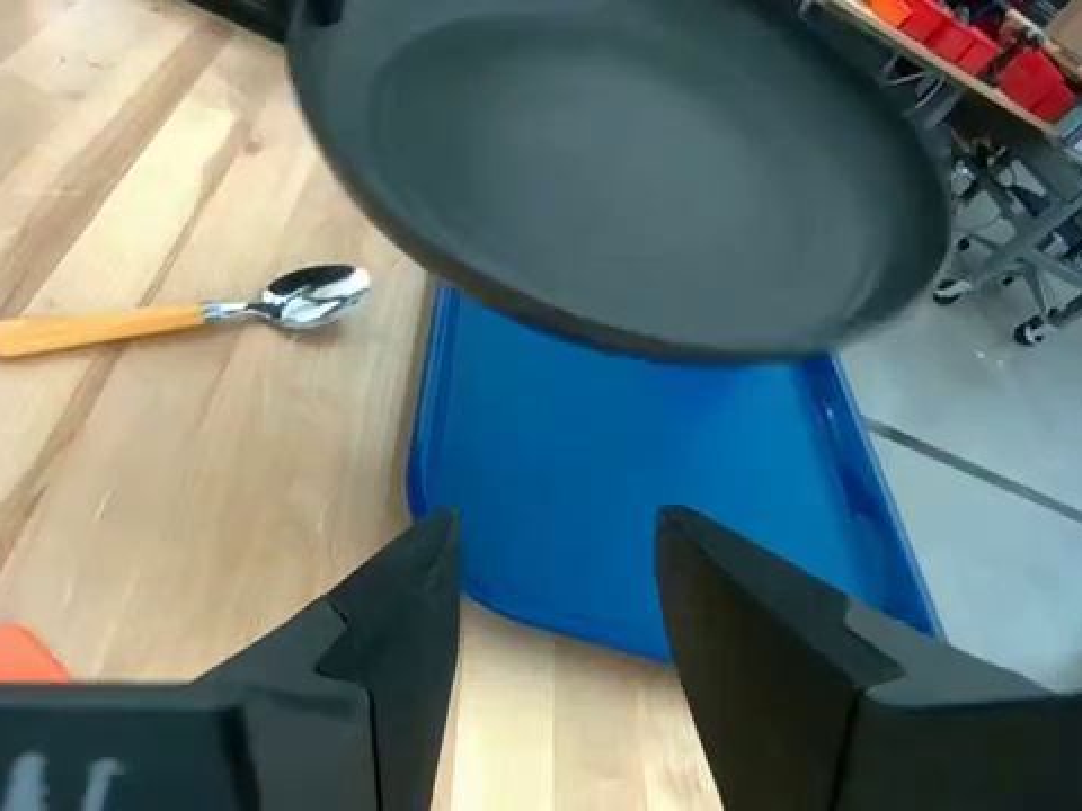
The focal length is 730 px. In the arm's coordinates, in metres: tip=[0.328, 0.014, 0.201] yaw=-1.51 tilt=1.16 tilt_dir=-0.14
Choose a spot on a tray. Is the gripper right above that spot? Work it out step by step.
Tray: at (569, 435)
Going straight down, the gripper lands: below the image
Offset right in the image ≈ 0.138 m
Offset up in the image ≈ 0.238 m
Image right, in the arm's axes = (cos(yaw), sin(yaw)) = (cos(-1.51), sin(-1.51)) = (0.061, -0.998)
Image up, in the arm's axes = (-sin(yaw), cos(yaw)) = (0.998, 0.061)
Move = offset right * image right + offset up * image up = 0.138 * (0.061, -0.998) + 0.238 * (0.998, 0.061) = (0.246, -0.123) m
Target = tip + move = (0.328, 0.014) + (0.246, -0.123) = (0.574, -0.109) m
Length of the move = sqrt(0.246^2 + (-0.123)^2) = 0.275 m
Lined up (within 0.02 m)? 0.275 >= 0.02, so no
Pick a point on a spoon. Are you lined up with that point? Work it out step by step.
Spoon: at (314, 293)
Going straight down, the gripper lands: below the image
Offset right in the image ≈ -0.033 m
Offset up in the image ≈ 0.265 m
Image right, in the arm's axes = (cos(yaw), sin(yaw)) = (cos(-1.51), sin(-1.51)) = (0.061, -0.998)
Image up, in the arm's axes = (-sin(yaw), cos(yaw)) = (0.998, 0.061)
Move = offset right * image right + offset up * image up = -0.033 * (0.061, -0.998) + 0.265 * (0.998, 0.061) = (0.262, 0.049) m
Target = tip + move = (0.328, 0.014) + (0.262, 0.049) = (0.590, 0.063) m
Length of the move = sqrt(0.262^2 + 0.049^2) = 0.267 m
Lined up (within 0.02 m)? 0.267 >= 0.02, so no
